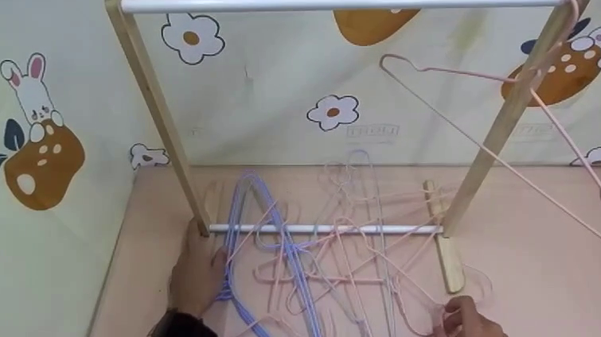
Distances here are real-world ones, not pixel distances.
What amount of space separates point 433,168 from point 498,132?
0.313 m

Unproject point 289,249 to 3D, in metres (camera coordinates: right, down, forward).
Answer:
(-0.018, 0.138, 0.697)

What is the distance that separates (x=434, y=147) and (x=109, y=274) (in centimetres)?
63.3

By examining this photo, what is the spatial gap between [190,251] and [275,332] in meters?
0.186

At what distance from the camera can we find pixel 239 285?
0.693m

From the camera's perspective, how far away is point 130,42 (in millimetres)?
417

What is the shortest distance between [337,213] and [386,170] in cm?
14.2

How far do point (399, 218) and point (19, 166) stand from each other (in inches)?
23.51

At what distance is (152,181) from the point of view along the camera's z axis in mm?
836

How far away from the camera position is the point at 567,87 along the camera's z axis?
25.64 inches

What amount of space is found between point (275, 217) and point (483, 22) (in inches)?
16.82

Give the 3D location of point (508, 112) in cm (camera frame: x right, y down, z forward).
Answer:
(24.5, -6.5, 50.3)

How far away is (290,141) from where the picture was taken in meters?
0.769

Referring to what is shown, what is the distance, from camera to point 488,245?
0.722 metres

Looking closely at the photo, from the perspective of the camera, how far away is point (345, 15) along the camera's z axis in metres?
0.537

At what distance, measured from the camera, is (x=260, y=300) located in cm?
67.3

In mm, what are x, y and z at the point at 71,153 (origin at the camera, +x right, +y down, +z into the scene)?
(-323, -21, 577)

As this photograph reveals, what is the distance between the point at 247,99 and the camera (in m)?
0.691
